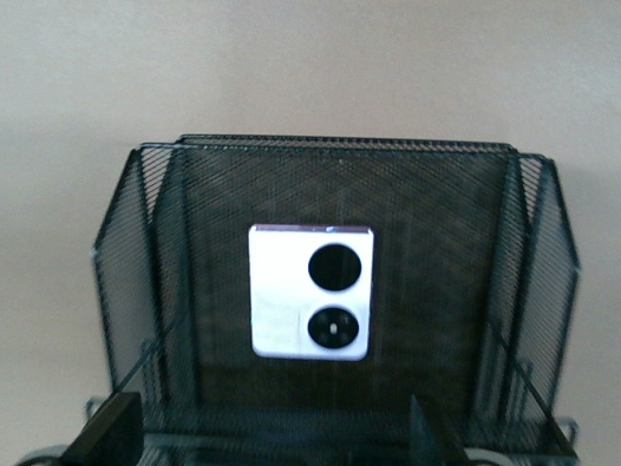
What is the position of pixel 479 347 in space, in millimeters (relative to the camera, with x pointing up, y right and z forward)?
(-92, 136, 365)

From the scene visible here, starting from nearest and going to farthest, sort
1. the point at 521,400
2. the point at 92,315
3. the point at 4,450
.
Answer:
1. the point at 521,400
2. the point at 92,315
3. the point at 4,450

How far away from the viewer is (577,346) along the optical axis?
0.362 meters

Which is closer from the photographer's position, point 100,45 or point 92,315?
point 100,45

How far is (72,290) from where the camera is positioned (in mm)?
381

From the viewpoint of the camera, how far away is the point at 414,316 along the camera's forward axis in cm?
36.3

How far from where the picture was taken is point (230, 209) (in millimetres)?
349

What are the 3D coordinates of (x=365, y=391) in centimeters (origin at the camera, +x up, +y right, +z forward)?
(-13.4, 4.7, 38.4)

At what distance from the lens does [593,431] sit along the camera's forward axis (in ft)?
1.254

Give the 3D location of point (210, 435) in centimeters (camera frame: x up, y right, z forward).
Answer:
(-10.0, -4.9, 22.3)

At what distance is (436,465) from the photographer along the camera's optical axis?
0.119 metres

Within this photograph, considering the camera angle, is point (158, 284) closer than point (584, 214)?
Yes

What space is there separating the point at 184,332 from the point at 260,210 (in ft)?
0.390

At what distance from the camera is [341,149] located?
32.4 centimetres

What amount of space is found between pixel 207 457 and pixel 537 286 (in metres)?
0.210

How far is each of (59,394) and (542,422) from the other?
0.395 meters

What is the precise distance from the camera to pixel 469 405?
377 millimetres

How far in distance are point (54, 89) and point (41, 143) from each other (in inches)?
1.69

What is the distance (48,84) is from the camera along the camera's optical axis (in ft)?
1.099

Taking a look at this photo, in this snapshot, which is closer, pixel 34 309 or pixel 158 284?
pixel 158 284

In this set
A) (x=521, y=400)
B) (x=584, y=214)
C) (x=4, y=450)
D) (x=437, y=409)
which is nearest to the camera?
(x=437, y=409)

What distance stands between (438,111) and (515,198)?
0.263 ft

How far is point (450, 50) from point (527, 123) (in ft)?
0.244
